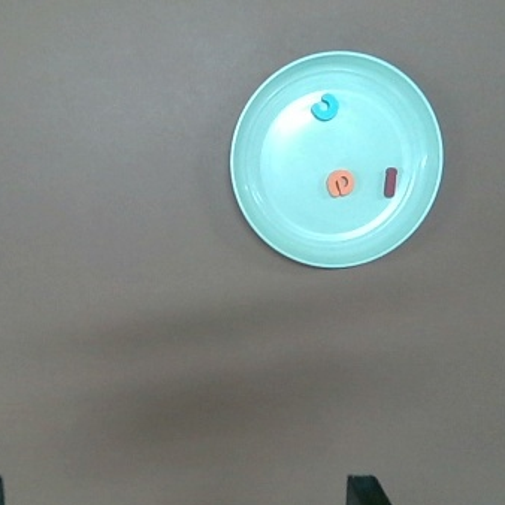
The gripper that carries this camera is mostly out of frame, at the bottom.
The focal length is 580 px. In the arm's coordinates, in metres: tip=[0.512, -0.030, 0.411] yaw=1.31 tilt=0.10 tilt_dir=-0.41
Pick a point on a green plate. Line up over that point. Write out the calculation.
Green plate: at (275, 196)
Where the gripper would land: (210, 252)
Error right in the picture ≈ 0.064 m
Error up in the picture ≈ 0.054 m
Picture right, in the arm's axes = (cos(yaw), sin(yaw)) = (cos(1.31), sin(1.31)) = (0.258, 0.966)
Picture up, in the arm's axes = (-sin(yaw), cos(yaw)) = (-0.966, 0.258)
Move = error right · picture right + error up · picture up = 0.064 · (0.258, 0.966) + 0.054 · (-0.966, 0.258) = (-0.036, 0.076) m
New position = tip + move = (0.512, -0.030) + (-0.036, 0.076) = (0.476, 0.046) m
Distance to move = √((-0.036)² + 0.076²) = 0.084 m
Lined up before the move (within 0.02 m)? 0.084 ≥ 0.02, so no
